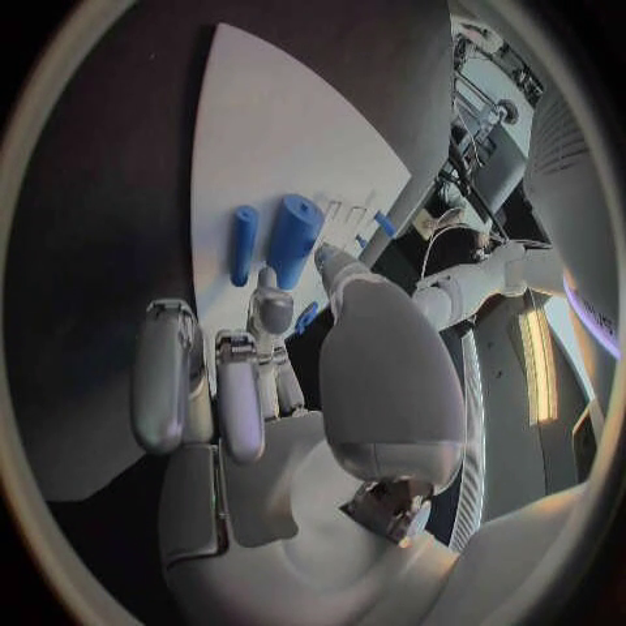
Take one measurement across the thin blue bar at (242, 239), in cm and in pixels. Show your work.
True size ≈ 4.8 cm
Edges: (237, 286), (247, 206)
Apparent size = sqrt((247 - 237)^2 + (286 - 206)^2) = 81 px
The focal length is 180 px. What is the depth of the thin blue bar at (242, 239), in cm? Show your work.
Depth = focal length * true size / apparent size = 180 * 4.8 / 81 = 10.7 cm
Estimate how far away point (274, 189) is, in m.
0.108
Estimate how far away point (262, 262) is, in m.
0.154
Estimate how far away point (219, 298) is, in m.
0.140
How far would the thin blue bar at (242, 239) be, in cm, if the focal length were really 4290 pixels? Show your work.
Depth = focal length * true size / apparent size = 4290 * 4.8 / 81 = 254.2 cm
